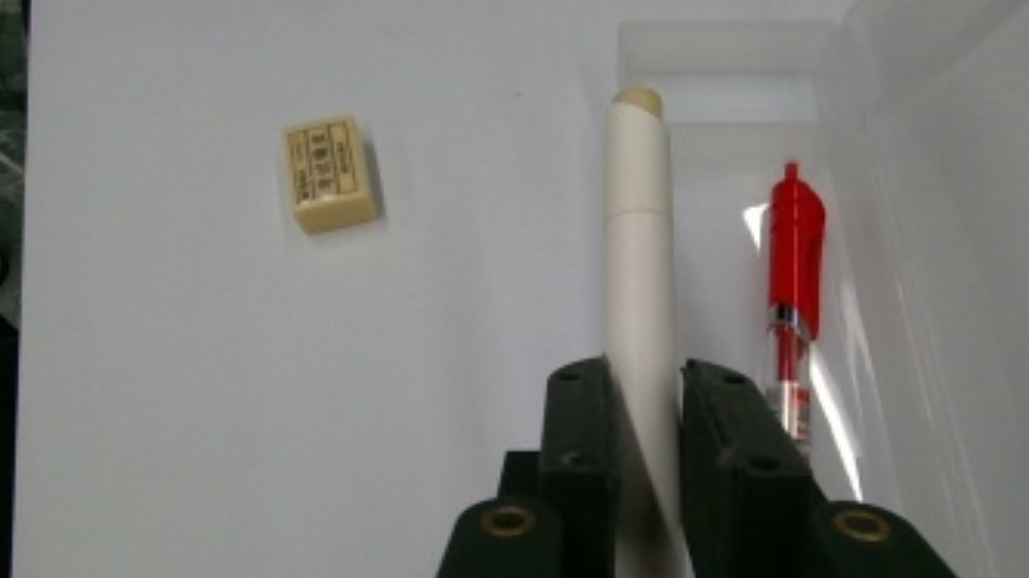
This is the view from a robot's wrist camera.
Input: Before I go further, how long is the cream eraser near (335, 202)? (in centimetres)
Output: 3.4
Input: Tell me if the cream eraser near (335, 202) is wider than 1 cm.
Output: yes
